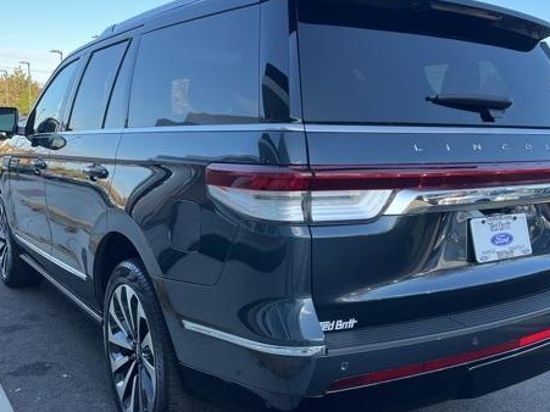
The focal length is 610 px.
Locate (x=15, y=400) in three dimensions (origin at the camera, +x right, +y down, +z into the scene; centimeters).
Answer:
(-138, 104, 331)

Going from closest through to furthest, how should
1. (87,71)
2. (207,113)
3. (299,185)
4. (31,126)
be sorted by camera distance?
1. (299,185)
2. (207,113)
3. (87,71)
4. (31,126)

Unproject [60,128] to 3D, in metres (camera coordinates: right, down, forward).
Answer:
(-1.37, -0.49, 4.01)

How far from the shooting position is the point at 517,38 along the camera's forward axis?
2.76 metres

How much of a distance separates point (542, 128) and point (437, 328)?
1110mm

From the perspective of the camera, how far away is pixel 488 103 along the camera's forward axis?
241cm

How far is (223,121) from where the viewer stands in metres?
2.25

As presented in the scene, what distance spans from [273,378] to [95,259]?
1.55 metres

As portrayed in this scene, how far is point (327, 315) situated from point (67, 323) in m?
3.12

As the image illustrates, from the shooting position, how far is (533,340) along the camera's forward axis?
2339 millimetres

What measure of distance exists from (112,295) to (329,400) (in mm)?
1424

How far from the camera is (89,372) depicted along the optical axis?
3672 mm

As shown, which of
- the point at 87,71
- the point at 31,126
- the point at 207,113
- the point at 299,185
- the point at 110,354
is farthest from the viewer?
the point at 31,126

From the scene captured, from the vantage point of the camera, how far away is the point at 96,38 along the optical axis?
3821 mm

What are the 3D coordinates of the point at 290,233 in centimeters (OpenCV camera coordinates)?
(5, 9, 188)

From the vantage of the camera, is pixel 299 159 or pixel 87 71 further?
pixel 87 71

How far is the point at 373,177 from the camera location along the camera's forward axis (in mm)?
1964

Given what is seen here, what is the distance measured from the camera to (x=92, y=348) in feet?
13.3

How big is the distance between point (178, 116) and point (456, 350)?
146 cm

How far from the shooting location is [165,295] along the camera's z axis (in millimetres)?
2429

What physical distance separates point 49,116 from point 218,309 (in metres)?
2.82

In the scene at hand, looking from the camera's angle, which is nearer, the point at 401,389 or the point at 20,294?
the point at 401,389

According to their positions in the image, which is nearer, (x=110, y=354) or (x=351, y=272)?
(x=351, y=272)
